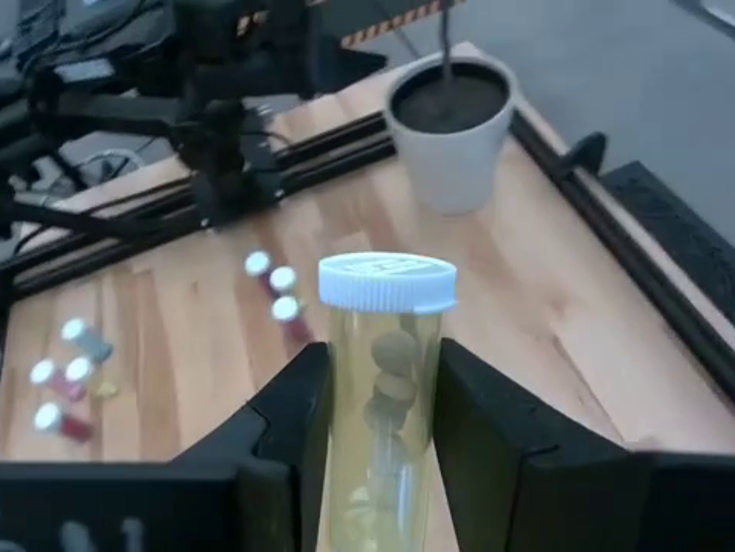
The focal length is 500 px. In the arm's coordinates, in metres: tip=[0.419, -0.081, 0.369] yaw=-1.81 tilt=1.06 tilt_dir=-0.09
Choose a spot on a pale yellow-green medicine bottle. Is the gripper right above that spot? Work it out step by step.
Pale yellow-green medicine bottle: pixel (386, 290)
Where the gripper would land: (371, 362)
Error right in the picture ≈ 0.007 m
Error up in the picture ≈ 0.001 m
Picture right, in the arm's axes = (cos(yaw), sin(yaw)) = (cos(-1.81), sin(-1.81)) = (-0.237, -0.972)
Picture up, in the arm's axes = (-sin(yaw), cos(yaw)) = (0.972, -0.237)
Move = error right × picture right + error up × picture up = 0.007 × (-0.237, -0.972) + 0.001 × (0.972, -0.237) = (-0.001, -0.007) m
Target = tip + move = (0.419, -0.081) + (-0.001, -0.007) = (0.418, -0.088) m
Length of the move = √((-0.001)² + (-0.007)²) = 0.007 m
Lined up (within 0.02 m)? 0.007 < 0.02, so yes
